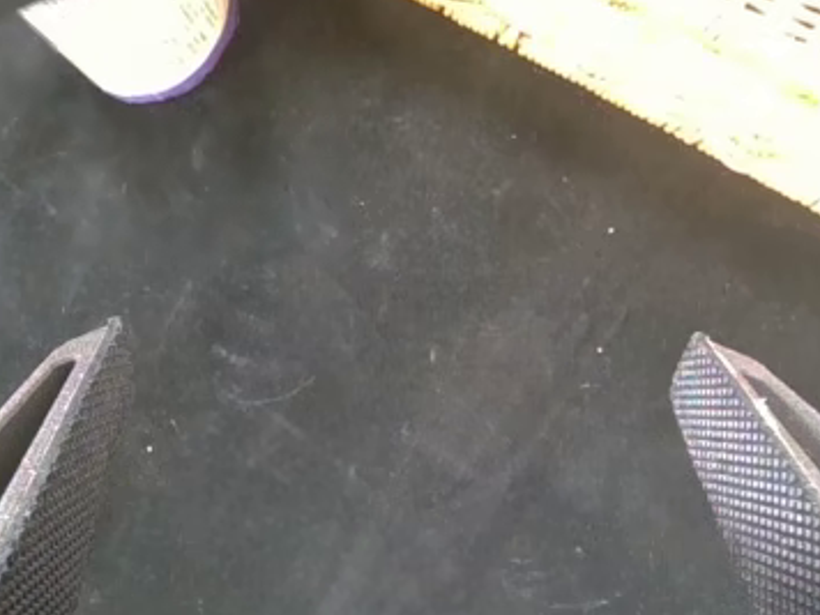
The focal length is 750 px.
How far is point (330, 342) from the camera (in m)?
0.27
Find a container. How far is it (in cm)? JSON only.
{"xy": [157, 28], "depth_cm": 24.1}
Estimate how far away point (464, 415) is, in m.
0.26
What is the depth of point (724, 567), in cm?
23.8
